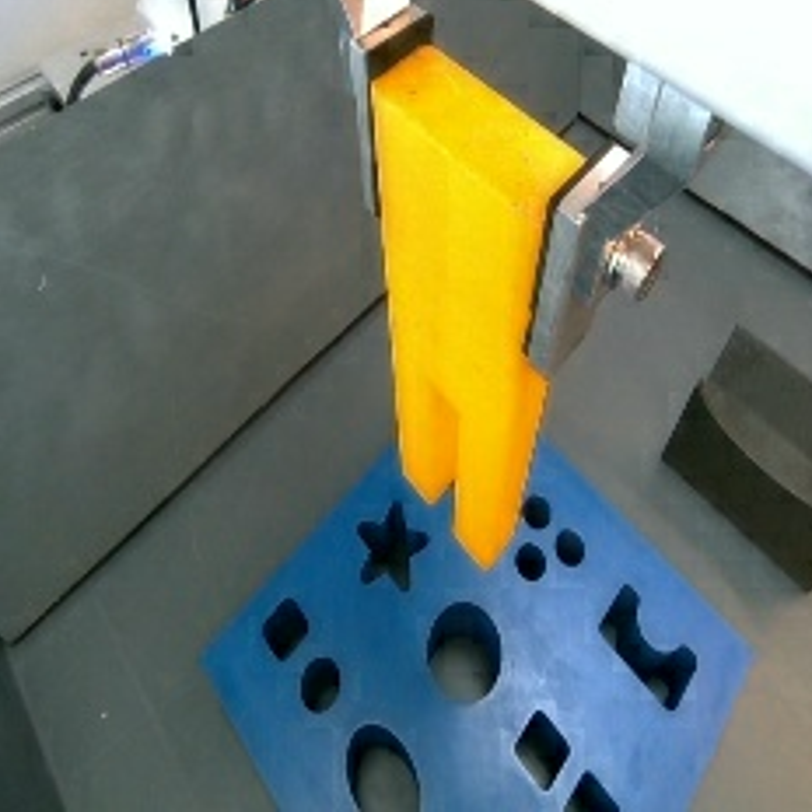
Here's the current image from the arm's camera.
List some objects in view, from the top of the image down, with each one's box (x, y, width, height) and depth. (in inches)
1. blue board with holes: [203, 444, 546, 368]; 12.1 in
2. black curved block: [598, 584, 98, 126]; 13.2 in

